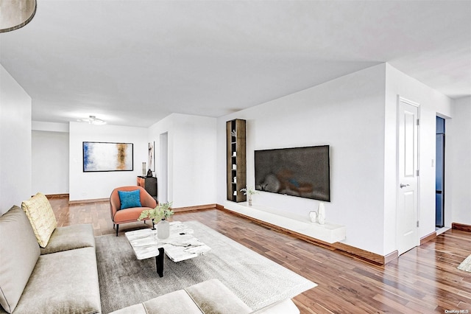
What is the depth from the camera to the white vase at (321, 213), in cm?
373.0
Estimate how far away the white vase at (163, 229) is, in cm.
306.6
